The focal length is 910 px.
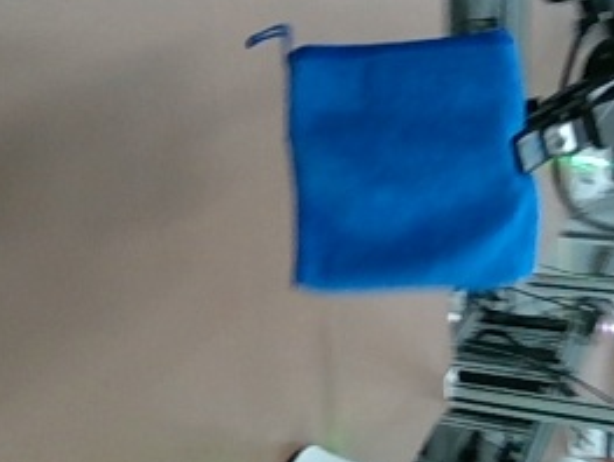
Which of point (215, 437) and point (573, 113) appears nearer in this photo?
point (573, 113)

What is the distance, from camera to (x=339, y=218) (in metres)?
0.58

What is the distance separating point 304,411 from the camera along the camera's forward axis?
4.015ft

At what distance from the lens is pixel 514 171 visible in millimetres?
557

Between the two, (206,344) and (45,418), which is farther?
(206,344)

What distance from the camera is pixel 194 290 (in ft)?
3.15

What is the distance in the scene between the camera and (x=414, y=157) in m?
0.56

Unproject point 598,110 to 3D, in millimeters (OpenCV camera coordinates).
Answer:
(185, -76, 565)

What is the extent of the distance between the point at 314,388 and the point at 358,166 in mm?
715

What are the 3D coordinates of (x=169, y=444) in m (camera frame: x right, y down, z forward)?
(-0.140, 0.218, 0.941)

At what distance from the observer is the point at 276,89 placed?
1.09m

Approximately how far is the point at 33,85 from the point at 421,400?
3.651 feet

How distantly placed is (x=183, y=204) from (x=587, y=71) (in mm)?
466

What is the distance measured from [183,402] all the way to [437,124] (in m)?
0.51

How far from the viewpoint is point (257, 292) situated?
1087 millimetres

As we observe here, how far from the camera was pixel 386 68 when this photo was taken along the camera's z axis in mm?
573

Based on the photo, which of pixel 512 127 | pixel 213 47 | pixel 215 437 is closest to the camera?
pixel 512 127

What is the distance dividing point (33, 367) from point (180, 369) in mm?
217

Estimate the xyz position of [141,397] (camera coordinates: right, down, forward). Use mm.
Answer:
(-160, 161, 889)

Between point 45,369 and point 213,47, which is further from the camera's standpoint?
point 213,47

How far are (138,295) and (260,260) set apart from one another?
232 mm

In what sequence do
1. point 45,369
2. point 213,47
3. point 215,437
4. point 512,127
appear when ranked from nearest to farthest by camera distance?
point 512,127 < point 45,369 < point 213,47 < point 215,437

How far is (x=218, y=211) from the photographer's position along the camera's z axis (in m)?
0.99
